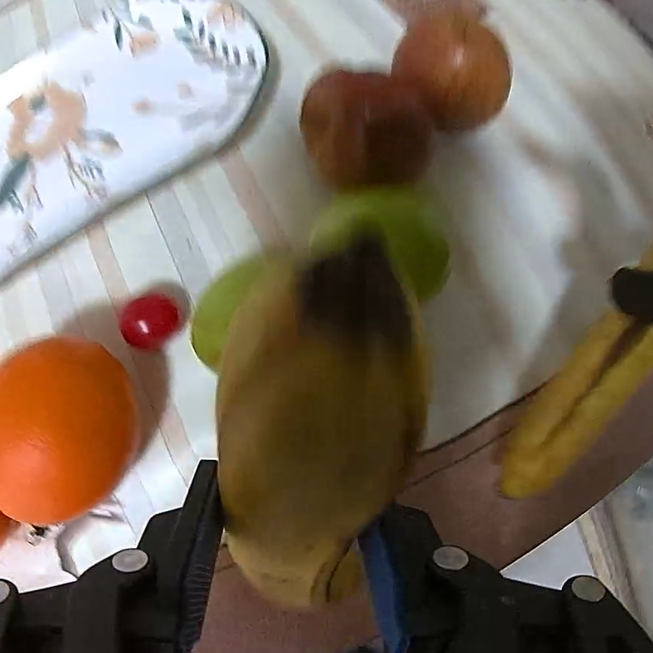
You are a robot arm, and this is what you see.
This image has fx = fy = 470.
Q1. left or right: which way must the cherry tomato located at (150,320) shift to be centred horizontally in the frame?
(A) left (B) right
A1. B

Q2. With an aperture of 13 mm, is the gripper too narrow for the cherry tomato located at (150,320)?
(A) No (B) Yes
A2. B

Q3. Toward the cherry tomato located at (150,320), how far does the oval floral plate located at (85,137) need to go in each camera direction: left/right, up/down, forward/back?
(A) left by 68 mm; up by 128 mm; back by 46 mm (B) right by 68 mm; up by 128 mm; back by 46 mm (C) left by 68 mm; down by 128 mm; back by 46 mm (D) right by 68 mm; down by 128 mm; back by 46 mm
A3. D

